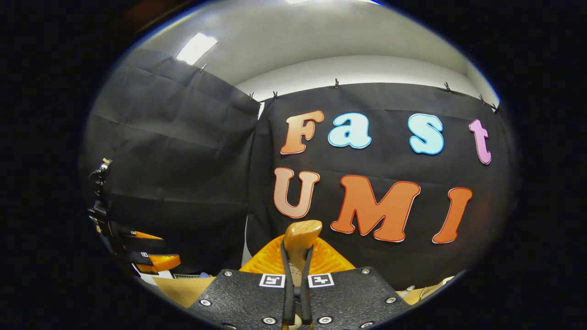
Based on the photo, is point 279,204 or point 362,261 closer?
point 362,261

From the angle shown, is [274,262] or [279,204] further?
[279,204]

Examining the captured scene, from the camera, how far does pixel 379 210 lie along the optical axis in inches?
20.88

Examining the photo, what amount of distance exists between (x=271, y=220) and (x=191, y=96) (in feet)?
3.649

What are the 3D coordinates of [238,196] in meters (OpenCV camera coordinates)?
(-0.413, 0.236, 1.011)

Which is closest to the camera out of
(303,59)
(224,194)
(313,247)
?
(313,247)

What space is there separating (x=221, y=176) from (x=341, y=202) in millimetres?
772

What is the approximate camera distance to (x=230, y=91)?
96.2 centimetres

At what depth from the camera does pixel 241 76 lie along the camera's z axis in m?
1.315

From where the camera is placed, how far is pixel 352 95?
0.765m

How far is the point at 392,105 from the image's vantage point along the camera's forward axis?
0.599m

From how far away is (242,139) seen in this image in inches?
42.33

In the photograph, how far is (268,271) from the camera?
0.073 metres

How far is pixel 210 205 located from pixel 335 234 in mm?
764

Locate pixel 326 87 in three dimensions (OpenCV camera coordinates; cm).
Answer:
(23.2, -66.6, 89.9)

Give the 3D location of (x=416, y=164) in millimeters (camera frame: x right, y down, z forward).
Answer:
(538, -17, 483)

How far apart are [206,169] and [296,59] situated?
132.9cm

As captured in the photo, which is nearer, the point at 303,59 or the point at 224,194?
the point at 224,194

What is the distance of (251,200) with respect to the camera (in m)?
1.052

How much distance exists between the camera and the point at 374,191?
1.843 feet

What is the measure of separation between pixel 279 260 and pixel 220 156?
3.175 feet

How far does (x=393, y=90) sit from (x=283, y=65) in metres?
1.086

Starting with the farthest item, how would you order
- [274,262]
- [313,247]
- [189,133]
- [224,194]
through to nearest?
[224,194] → [189,133] → [313,247] → [274,262]
